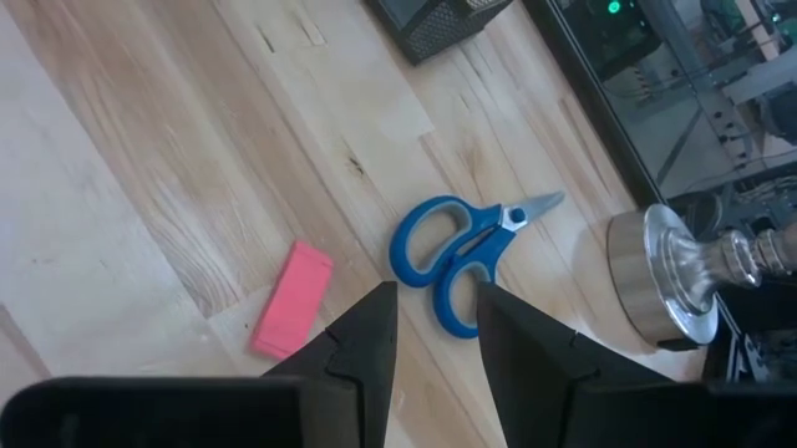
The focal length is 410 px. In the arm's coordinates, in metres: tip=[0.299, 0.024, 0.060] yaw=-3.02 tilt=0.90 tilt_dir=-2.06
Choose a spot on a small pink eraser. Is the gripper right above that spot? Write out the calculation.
Small pink eraser: at (292, 309)
Where the gripper would land: (317, 320)
Error right in the image ≈ -0.012 m
Error up in the image ≈ 0.004 m
Image right, in the arm's axes = (cos(yaw), sin(yaw)) = (cos(-3.02), sin(-3.02)) = (-0.993, -0.121)
Image up, in the arm's axes = (-sin(yaw), cos(yaw)) = (0.121, -0.993)
Move = error right × image right + error up × image up = -0.012 × (-0.993, -0.121) + 0.004 × (0.121, -0.993) = (0.012, -0.003) m
New position = tip + move = (0.299, 0.024) + (0.012, -0.003) = (0.311, 0.021) m
Distance to move = √(0.012² + (-0.003)²) = 0.012 m
Lined up (within 0.02 m)? 0.012 < 0.02, so yes
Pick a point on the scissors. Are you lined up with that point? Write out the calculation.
Scissors: at (493, 223)
Where the gripper would land: (317, 320)
Error right in the image ≈ 0.115 m
Error up in the image ≈ 0.068 m
Image right, in the arm's axes = (cos(yaw), sin(yaw)) = (cos(-3.02), sin(-3.02)) = (-0.993, -0.121)
Image up, in the arm's axes = (-sin(yaw), cos(yaw)) = (0.121, -0.993)
Move = error right × image right + error up × image up = 0.115 × (-0.993, -0.121) + 0.068 × (0.121, -0.993) = (-0.106, -0.081) m
New position = tip + move = (0.299, 0.024) + (-0.106, -0.081) = (0.193, -0.057) m
Distance to move = √((-0.106)² + (-0.081)²) = 0.133 m
Lined up (within 0.02 m)? 0.133 ≥ 0.02, so no
